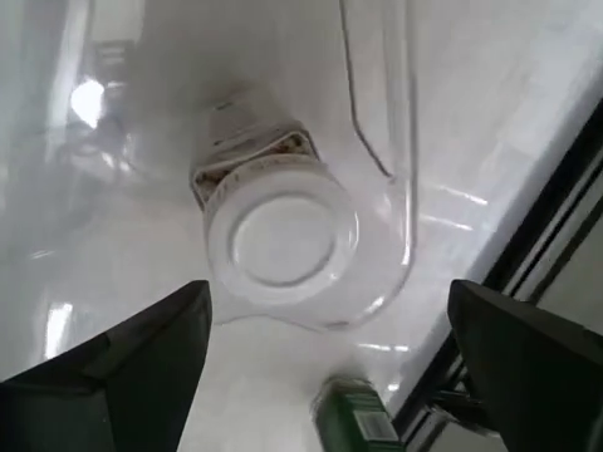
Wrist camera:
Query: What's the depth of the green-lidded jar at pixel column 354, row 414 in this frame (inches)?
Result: 11.2 in
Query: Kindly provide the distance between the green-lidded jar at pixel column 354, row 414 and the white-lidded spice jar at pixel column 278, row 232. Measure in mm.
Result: 226 mm
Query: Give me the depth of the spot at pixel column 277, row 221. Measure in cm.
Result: 10.5 cm
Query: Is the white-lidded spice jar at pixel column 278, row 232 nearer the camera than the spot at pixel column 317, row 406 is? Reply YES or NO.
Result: YES
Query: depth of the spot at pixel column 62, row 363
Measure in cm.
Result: 6.0 cm
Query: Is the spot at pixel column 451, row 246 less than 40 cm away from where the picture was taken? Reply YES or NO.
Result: YES
